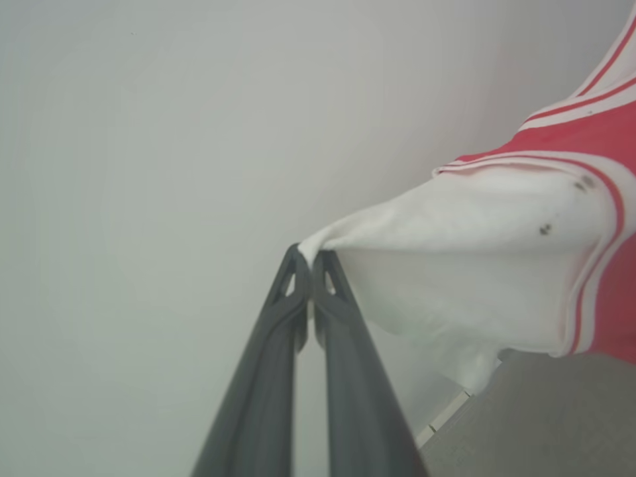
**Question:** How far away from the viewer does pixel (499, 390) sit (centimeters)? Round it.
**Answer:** Its depth is about 40 cm.

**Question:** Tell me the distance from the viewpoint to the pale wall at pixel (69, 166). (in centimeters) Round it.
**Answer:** About 34 cm.

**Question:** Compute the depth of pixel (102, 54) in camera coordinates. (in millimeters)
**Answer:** I'd say 316 mm.

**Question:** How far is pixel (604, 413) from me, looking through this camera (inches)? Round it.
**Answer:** Depth: 12 in.

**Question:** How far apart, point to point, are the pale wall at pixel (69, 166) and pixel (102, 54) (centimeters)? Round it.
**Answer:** Best guess: 12 cm.

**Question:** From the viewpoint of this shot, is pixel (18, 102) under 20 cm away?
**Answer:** no

